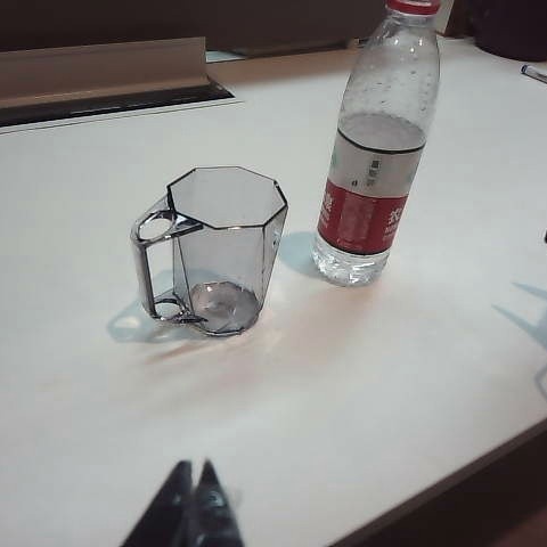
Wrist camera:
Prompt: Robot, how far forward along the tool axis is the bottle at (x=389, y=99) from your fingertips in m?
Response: 0.297

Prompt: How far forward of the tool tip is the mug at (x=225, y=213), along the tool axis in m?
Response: 0.280

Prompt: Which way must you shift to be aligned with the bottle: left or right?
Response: right

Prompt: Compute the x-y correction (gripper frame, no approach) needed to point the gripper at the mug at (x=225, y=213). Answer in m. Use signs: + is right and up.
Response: -0.008, -0.062

